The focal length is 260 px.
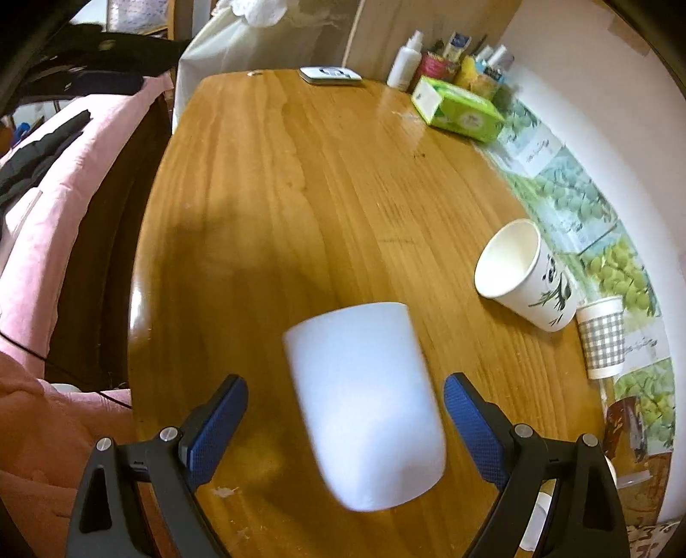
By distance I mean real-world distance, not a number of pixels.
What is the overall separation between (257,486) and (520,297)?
0.699ft

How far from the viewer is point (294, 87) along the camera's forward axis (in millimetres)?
296

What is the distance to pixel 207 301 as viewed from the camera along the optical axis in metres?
0.153

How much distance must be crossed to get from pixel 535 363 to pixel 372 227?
19.3cm

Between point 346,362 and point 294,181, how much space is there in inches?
6.61

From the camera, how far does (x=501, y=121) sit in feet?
0.961

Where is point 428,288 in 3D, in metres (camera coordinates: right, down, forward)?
(0.062, -0.011, 0.196)

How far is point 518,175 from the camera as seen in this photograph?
0.337 metres

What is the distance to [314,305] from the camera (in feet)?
0.555

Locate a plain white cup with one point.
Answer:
(365, 404)

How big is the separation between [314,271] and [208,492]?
16.1 centimetres

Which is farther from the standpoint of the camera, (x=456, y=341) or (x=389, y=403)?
(x=456, y=341)

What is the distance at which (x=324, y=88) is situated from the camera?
0.310 meters

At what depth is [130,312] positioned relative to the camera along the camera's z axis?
0.136 meters

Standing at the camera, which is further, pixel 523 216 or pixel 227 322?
pixel 523 216

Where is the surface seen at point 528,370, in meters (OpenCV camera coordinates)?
(0.161, 0.060, 0.190)

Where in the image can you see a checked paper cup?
[603, 337]

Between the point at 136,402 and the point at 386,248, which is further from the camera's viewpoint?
the point at 386,248

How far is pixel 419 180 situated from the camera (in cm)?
25.0
